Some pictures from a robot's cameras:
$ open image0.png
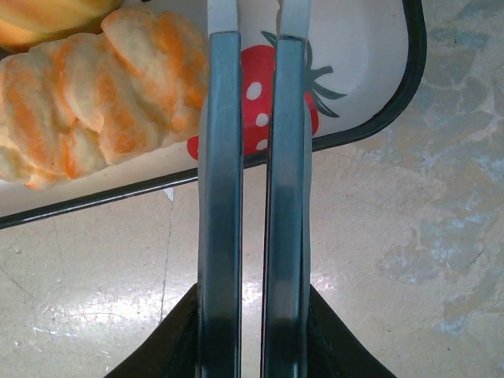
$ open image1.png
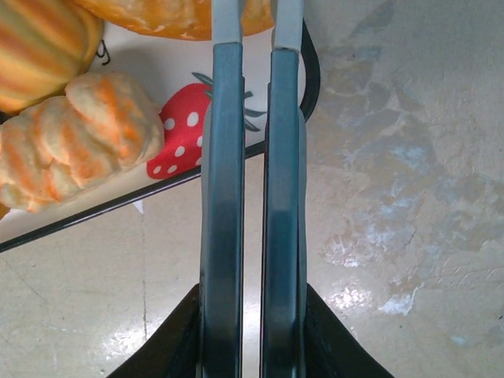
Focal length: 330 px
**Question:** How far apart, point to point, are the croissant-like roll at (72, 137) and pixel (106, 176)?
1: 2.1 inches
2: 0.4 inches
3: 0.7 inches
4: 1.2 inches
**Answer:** 4

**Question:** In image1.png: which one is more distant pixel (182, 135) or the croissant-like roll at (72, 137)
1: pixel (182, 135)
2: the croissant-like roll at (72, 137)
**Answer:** 1

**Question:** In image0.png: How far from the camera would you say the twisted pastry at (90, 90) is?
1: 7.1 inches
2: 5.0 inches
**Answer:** 2

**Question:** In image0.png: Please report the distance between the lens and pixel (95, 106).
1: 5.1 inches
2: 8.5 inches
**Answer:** 1

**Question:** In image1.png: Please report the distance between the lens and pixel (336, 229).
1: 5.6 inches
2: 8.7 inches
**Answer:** 2

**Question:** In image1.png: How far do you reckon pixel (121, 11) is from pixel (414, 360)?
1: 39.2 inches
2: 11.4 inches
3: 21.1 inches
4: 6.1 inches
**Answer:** 2

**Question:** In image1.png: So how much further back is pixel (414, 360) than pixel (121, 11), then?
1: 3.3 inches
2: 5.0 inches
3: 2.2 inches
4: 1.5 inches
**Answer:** 3

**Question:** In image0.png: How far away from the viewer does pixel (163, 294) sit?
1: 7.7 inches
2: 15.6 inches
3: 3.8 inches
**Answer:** 1

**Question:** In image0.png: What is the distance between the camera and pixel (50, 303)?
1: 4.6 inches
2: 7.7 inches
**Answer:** 2

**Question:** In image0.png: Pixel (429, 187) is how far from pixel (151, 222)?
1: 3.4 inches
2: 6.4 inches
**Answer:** 2

